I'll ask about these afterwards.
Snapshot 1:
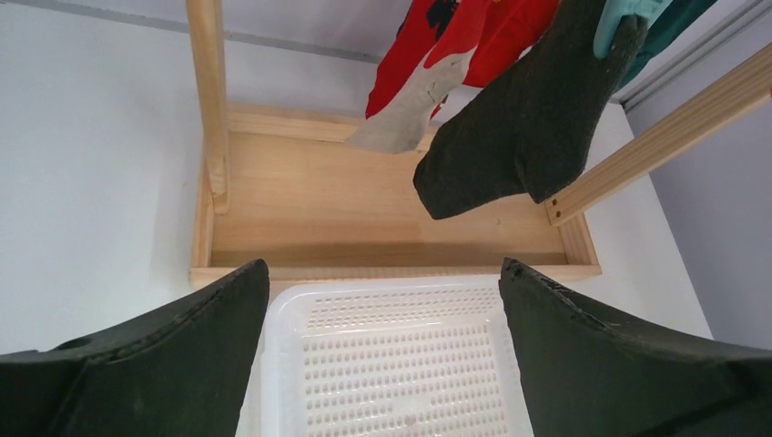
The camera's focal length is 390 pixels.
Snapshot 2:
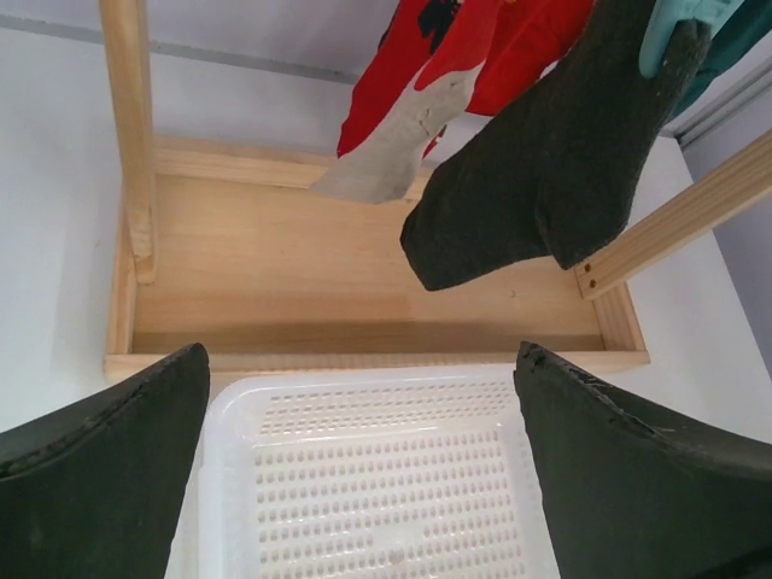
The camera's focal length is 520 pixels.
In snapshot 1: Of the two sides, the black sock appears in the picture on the right.
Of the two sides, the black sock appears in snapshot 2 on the right.
